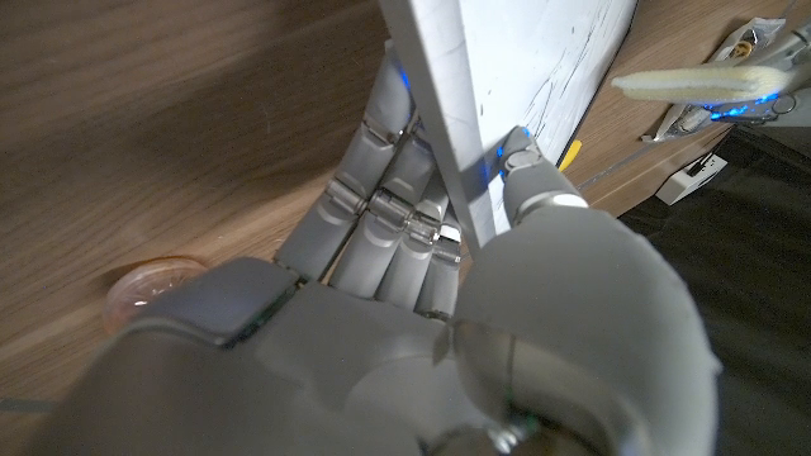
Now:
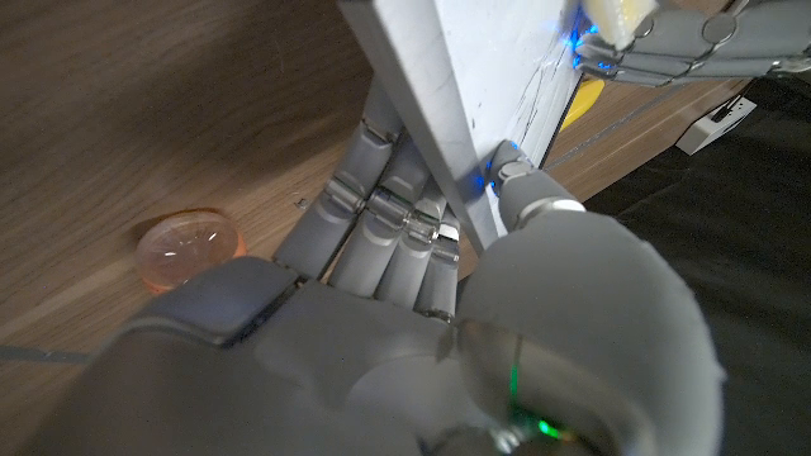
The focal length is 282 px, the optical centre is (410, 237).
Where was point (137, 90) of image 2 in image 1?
[122, 148]
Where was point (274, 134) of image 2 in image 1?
[258, 187]
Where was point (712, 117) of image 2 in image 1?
[688, 171]
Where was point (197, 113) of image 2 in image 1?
[181, 168]
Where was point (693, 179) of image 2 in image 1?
[673, 228]
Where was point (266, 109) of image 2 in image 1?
[252, 164]
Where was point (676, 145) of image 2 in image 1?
[656, 195]
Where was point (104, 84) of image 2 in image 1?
[89, 142]
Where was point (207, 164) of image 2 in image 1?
[188, 213]
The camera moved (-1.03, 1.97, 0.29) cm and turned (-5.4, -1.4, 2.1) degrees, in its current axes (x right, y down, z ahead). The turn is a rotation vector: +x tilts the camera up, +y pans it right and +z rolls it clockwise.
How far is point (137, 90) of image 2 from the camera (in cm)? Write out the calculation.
Match in image 1: (122, 148)
Lens distortion: small, but non-square pixels can throw off triangulation
Estimated depth ≈ 15.9 cm
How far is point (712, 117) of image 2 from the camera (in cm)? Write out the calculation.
Match in image 1: (688, 171)
Lens distortion: small, but non-square pixels can throw off triangulation
Estimated depth ≈ 68.0 cm
